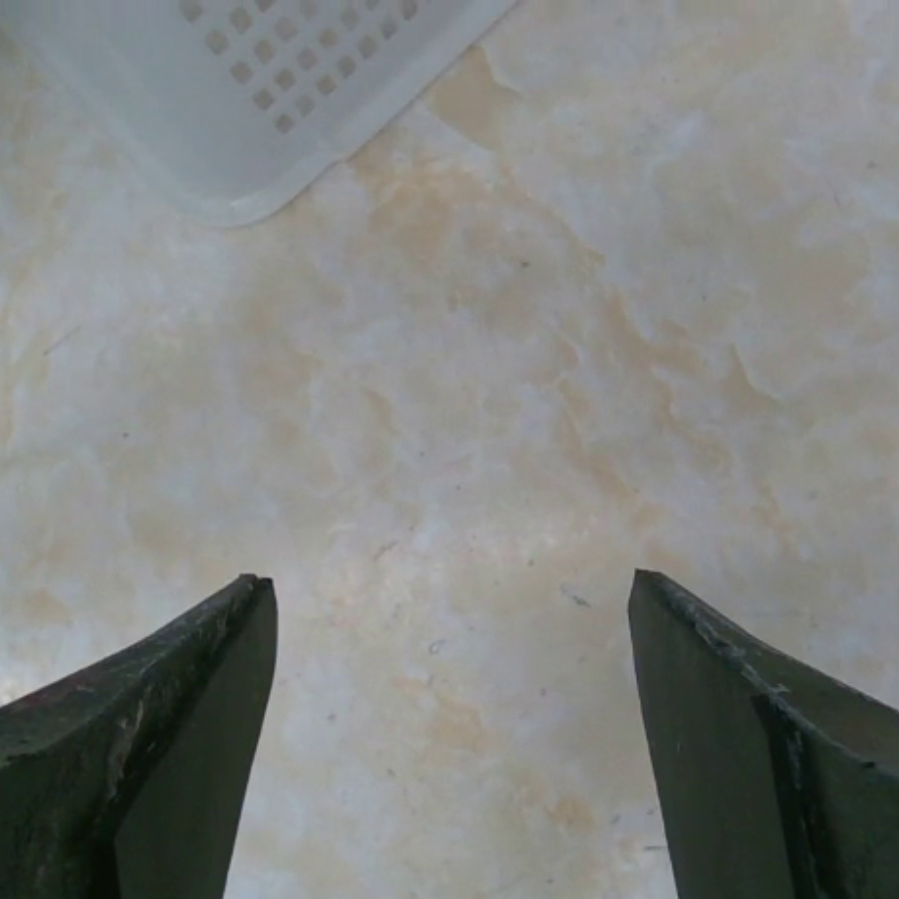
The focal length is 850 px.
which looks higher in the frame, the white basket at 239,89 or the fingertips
In the frame, the white basket at 239,89 appears higher than the fingertips.
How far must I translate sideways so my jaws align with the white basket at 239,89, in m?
Roughly 0.089m left.
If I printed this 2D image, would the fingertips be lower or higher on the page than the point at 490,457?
The fingertips are lower in the 2D image.
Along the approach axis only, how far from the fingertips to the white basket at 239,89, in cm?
Looks like 25.3cm.
